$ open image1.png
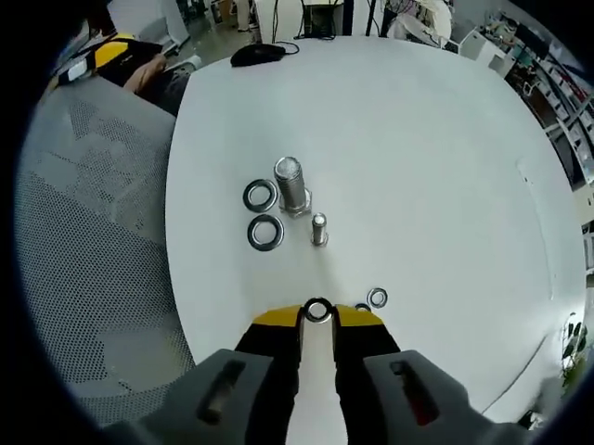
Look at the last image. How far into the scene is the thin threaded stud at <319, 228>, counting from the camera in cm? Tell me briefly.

12.6 centimeters, roughly.

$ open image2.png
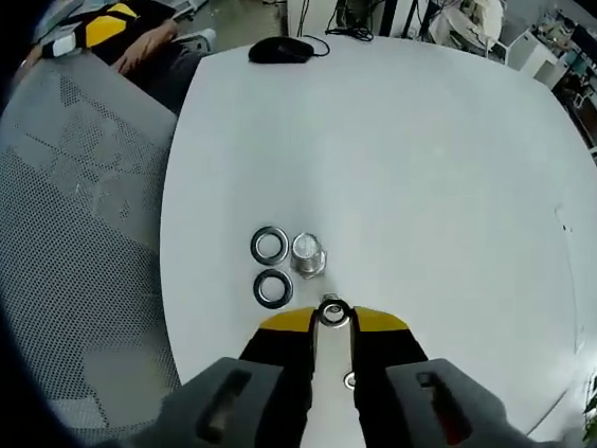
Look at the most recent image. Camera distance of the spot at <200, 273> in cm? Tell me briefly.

Somewhere near 20.1 centimeters.

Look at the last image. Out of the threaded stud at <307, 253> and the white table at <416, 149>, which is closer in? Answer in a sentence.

The threaded stud is nearer the lens.

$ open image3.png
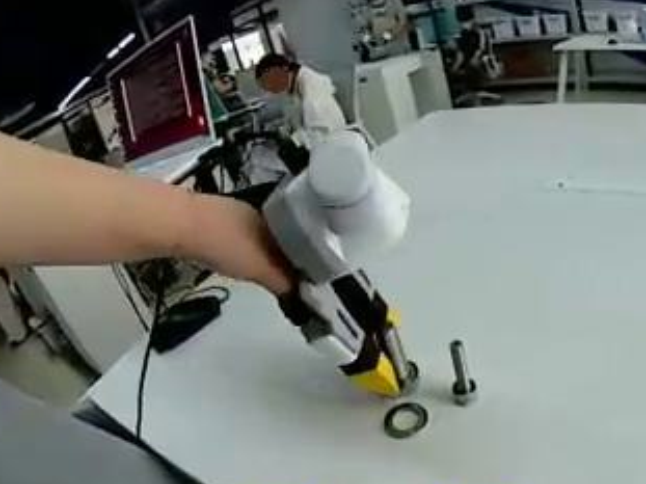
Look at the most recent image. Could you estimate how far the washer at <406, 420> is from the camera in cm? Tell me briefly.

Somewhere near 32.5 centimeters.

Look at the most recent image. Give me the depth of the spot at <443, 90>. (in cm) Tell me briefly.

386.6 centimeters, roughly.

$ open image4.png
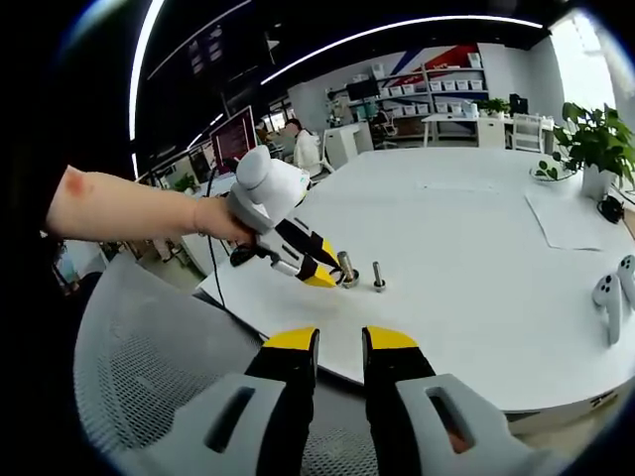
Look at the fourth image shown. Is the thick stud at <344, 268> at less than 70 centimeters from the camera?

Yes

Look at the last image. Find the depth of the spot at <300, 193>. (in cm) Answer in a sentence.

That's 20.5 centimeters.

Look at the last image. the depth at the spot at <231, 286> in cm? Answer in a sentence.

I'd say 47.4 centimeters.

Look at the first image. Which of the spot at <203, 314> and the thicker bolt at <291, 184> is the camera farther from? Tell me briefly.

The spot at <203, 314>, I'd say.

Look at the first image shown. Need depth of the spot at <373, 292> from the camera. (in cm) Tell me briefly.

16.3 centimeters or so.

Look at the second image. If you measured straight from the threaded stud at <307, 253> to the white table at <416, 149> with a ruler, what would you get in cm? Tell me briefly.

19.4 centimeters

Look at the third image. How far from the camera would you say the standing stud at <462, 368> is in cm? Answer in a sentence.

The camera is 30.5 centimeters from the standing stud at <462, 368>.

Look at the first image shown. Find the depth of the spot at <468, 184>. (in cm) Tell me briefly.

Maybe 19.3 centimeters.

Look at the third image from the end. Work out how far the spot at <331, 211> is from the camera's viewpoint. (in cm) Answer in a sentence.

Its depth is about 21.1 centimeters.

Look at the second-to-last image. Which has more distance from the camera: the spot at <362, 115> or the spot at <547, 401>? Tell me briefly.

Looks like the spot at <362, 115>.

